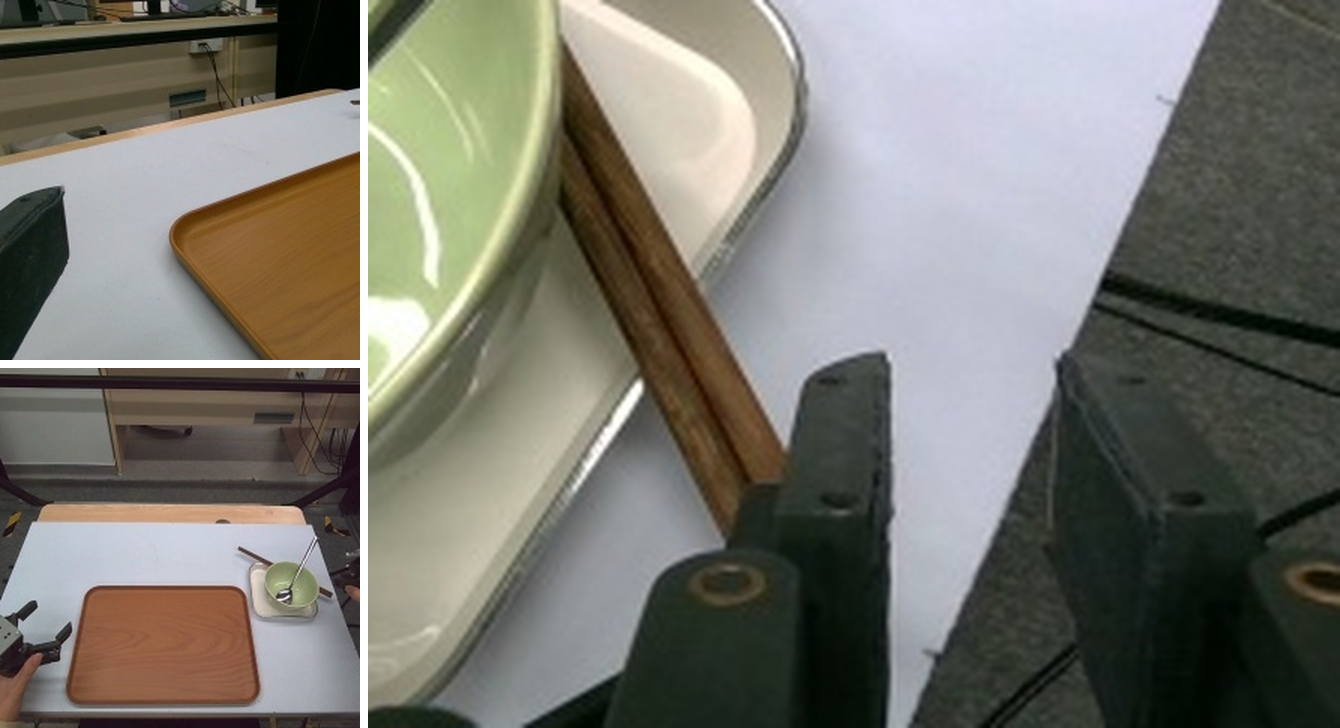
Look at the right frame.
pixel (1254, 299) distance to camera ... 89.6 cm
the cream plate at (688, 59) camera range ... 18.6 cm
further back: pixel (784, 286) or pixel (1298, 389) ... pixel (1298, 389)
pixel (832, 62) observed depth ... 19.3 cm
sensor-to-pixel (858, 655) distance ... 7.6 cm
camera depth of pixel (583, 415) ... 16.4 cm
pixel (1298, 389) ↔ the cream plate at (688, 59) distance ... 82.6 cm
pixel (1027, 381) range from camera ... 17.6 cm
